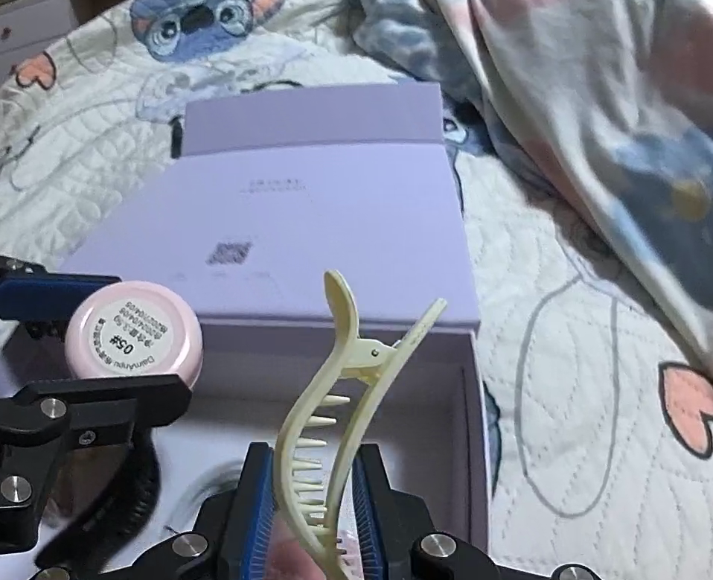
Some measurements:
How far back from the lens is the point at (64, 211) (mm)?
about 323 millimeters
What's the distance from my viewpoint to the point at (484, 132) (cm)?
about 41.2 centimeters
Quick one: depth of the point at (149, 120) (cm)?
about 42.7 centimeters
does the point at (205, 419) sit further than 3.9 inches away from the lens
yes
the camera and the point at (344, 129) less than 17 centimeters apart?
no
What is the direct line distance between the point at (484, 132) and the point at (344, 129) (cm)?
about 14.6 centimeters
